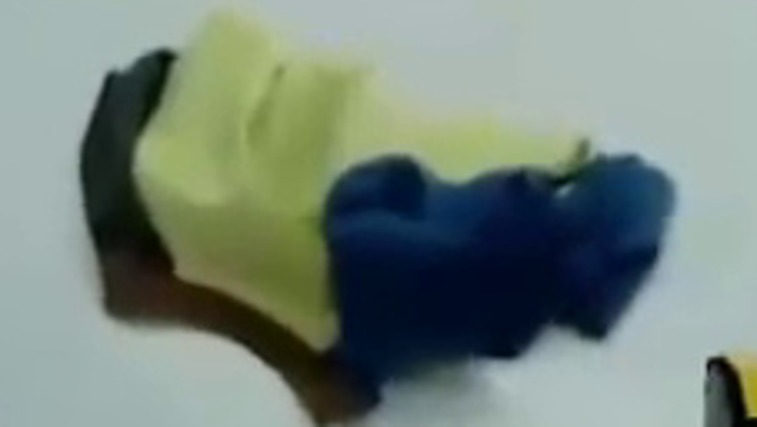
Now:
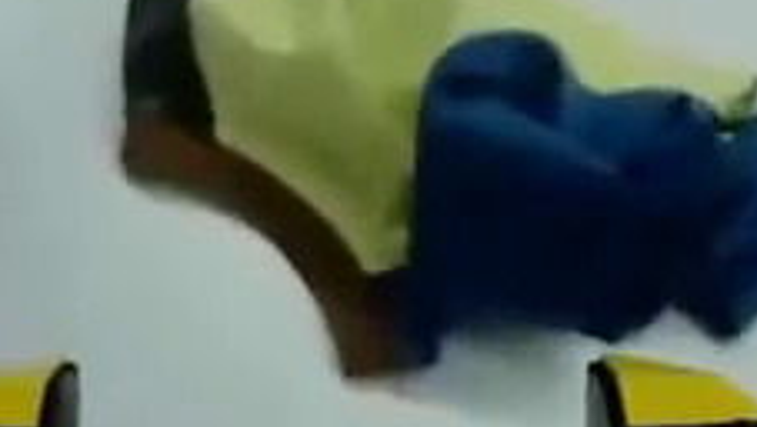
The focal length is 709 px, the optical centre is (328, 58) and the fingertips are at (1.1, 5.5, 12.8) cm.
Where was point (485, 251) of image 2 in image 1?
[394, 317]
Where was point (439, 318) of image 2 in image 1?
[374, 371]
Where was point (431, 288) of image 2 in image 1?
[363, 351]
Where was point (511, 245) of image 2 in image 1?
[410, 308]
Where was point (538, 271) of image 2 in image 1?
[434, 322]
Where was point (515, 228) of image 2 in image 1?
[409, 297]
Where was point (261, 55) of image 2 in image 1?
[199, 208]
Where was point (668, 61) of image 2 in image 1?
[517, 138]
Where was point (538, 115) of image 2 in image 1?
[408, 214]
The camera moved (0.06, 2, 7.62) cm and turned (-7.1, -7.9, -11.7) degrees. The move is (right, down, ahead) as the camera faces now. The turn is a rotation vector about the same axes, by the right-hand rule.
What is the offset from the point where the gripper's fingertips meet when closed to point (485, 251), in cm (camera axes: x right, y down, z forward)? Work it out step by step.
Same point in image 1: (394, 317)
Lens distortion: too large to triangulate
Depth ≈ 18.1 cm
Right of the camera ≈ 4.2 cm
Down from the camera ≈ 5.2 cm
Offset = (right, down, depth) − fingertips = (4.2, 5.2, 18.1) − (1.1, 5.5, 12.8) = (3.1, -0.3, 5.3) cm
Is that point where the fingertips would close? no
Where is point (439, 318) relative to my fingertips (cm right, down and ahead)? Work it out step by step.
Same point in image 1: (374, 371)
Lens distortion: too large to triangulate
Depth ≈ 19.1 cm
Right of the camera ≈ 3.2 cm
Down from the camera ≈ 7.4 cm
Offset = (right, down, depth) − fingertips = (3.2, 7.4, 19.1) − (1.1, 5.5, 12.8) = (2.1, 1.9, 6.3) cm
Is that point where the fingertips would close? no
